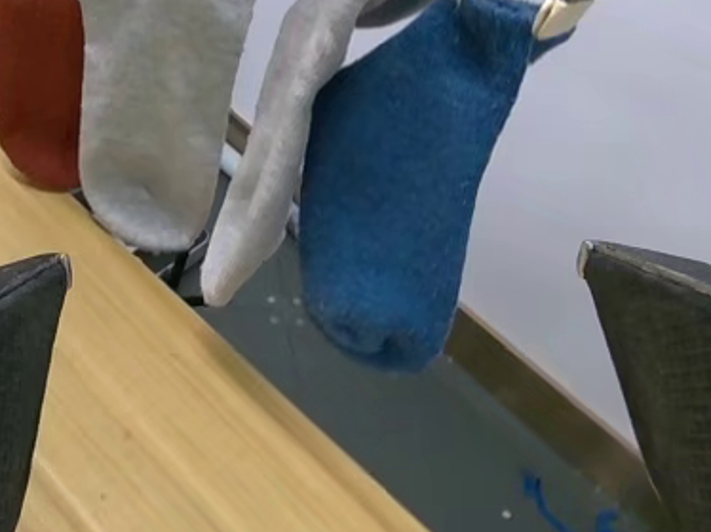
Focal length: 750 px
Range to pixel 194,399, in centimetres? 32.7
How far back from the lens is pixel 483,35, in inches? 10.4
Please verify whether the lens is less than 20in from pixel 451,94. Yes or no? yes
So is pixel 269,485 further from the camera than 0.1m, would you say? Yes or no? yes
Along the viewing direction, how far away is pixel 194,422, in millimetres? 320
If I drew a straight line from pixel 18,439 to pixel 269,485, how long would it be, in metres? 0.239
